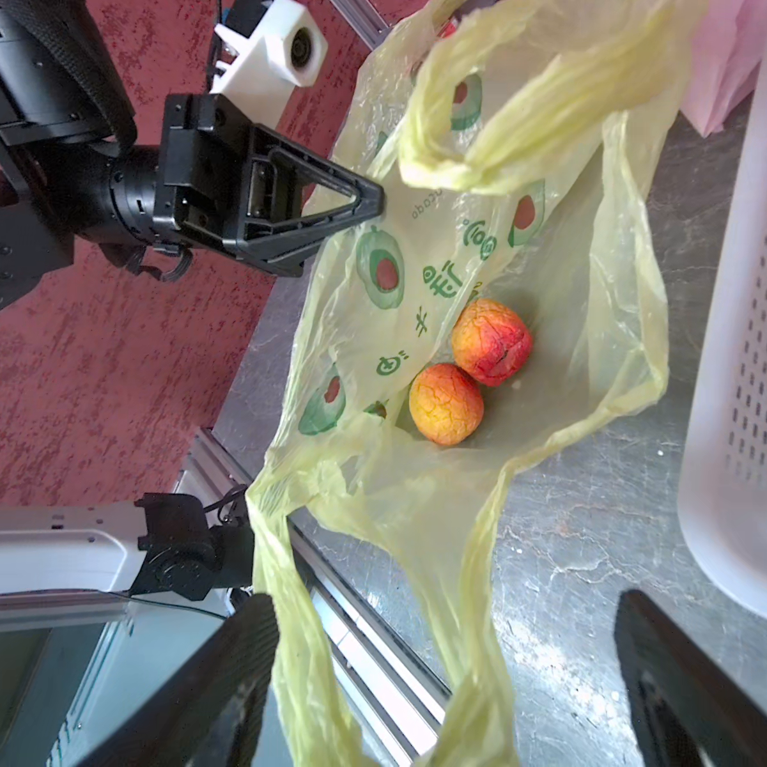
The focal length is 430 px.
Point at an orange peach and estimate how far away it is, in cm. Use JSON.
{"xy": [443, 401], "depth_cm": 35.5}
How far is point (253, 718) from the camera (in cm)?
8.5
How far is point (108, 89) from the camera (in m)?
0.23
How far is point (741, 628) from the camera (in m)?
0.25
